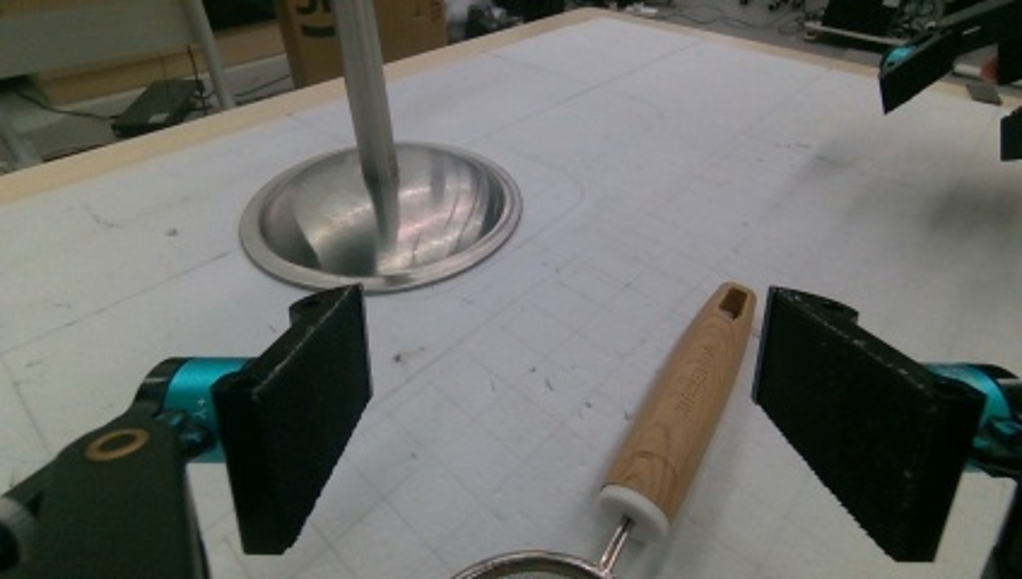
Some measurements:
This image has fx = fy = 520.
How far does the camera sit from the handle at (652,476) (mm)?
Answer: Roughly 144mm
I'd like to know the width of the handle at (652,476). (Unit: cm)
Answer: Roughly 2.1cm
